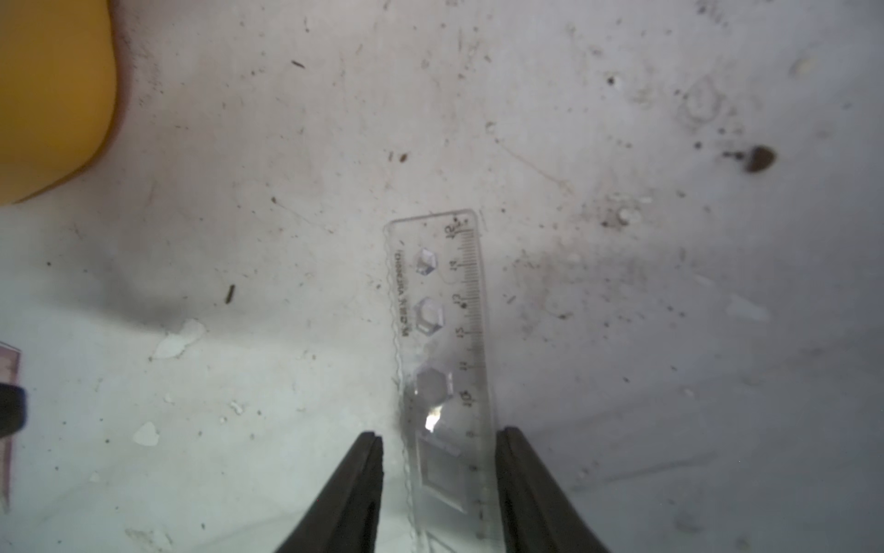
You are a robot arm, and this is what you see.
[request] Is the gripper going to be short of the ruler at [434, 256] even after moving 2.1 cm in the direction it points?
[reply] yep
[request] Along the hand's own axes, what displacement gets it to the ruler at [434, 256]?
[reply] left 0.2 cm; up 4.6 cm; forward 3.3 cm
